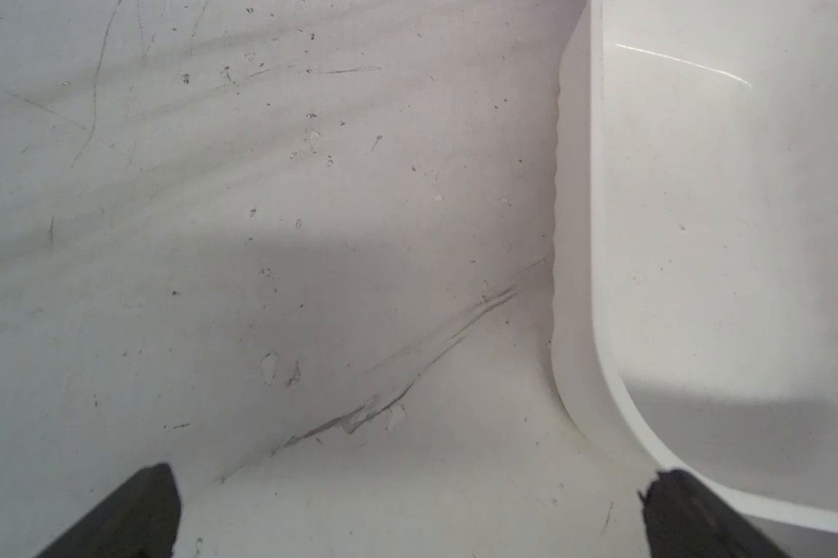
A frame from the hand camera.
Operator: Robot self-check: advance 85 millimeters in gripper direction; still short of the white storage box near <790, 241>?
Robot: yes
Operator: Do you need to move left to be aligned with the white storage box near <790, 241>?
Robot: no
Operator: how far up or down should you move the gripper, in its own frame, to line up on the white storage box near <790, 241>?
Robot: down 42 millimeters
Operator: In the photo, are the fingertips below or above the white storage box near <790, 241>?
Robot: below
